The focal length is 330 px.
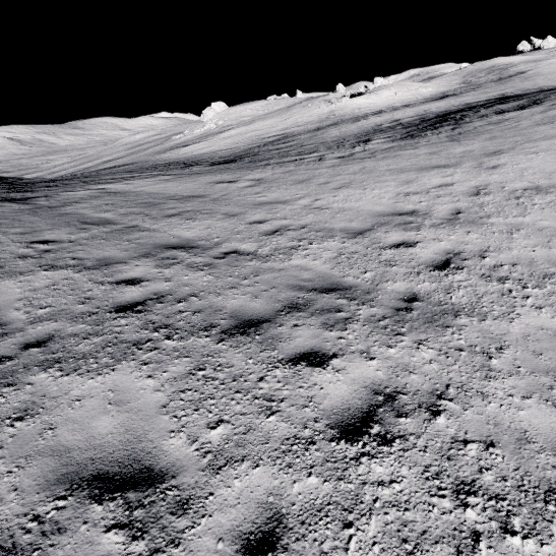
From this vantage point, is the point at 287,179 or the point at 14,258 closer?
the point at 14,258

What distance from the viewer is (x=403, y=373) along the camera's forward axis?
4075mm

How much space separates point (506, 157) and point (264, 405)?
40.0ft

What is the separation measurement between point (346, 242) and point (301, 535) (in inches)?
230

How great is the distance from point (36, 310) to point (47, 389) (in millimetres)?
2265

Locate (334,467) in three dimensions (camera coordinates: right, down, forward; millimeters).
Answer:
(523, 1734, 3115)

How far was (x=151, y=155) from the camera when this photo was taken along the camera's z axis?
4447cm

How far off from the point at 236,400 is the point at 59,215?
11.2 metres

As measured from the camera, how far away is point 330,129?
3009 centimetres

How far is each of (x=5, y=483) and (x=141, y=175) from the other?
70.4ft

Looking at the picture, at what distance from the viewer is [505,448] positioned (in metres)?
3.24

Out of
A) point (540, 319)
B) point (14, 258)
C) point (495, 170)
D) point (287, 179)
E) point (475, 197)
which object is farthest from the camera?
point (287, 179)

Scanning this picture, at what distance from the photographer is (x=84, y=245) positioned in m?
8.37

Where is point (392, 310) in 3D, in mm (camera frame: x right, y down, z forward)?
(1840, 505, 5278)

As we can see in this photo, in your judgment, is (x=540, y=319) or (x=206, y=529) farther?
(x=540, y=319)

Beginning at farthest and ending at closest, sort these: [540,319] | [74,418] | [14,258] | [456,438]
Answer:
[14,258] → [540,319] → [74,418] → [456,438]

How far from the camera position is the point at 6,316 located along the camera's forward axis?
5392 mm

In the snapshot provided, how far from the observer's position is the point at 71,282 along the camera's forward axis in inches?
254

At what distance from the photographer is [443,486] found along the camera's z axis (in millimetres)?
2961

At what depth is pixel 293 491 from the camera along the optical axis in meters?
2.94

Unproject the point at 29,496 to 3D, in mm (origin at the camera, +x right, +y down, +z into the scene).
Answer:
(-2170, 1900, 2933)

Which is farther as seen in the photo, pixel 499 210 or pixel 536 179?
pixel 536 179

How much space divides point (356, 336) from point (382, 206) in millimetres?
5774
